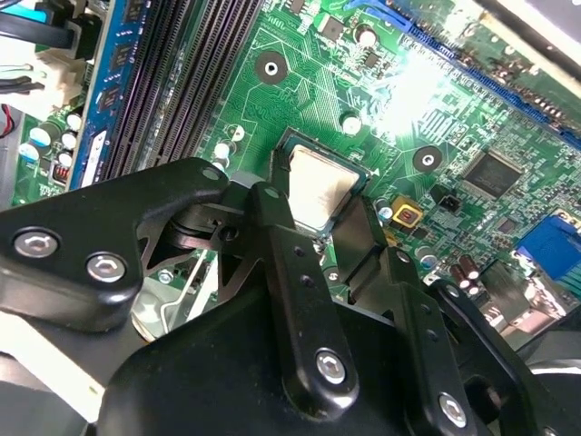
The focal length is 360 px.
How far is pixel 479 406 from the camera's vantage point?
0.099 m

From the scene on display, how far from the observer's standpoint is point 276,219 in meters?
0.103

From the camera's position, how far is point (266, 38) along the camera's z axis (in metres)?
0.129

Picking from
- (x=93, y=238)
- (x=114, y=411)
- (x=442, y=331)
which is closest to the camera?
(x=114, y=411)

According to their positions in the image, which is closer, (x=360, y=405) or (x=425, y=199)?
(x=360, y=405)

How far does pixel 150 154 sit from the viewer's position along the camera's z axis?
14.9 cm

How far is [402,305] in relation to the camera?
3.84 inches

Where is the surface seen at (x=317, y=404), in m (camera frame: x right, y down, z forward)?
(0.005, 0.032, 0.060)

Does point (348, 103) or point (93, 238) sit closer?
point (93, 238)

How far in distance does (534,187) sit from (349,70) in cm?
9.9

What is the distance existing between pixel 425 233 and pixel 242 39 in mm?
118

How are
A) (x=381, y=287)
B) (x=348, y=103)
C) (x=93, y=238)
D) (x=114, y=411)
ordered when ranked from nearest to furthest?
(x=114, y=411) < (x=93, y=238) < (x=381, y=287) < (x=348, y=103)

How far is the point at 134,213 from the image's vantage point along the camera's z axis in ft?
0.268

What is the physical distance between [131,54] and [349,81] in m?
0.078

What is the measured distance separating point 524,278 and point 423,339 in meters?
0.123

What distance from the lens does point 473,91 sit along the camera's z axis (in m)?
0.138

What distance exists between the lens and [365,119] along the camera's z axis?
0.145 metres

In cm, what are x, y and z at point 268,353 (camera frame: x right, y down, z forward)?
(-0.4, 2.7, 6.9)

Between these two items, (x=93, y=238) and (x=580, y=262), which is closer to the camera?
(x=93, y=238)

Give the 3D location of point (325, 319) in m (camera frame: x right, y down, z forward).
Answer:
(0.008, 0.022, 0.075)

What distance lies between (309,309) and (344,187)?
0.291 feet

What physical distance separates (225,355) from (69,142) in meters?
0.118

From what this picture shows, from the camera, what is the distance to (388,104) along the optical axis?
141mm
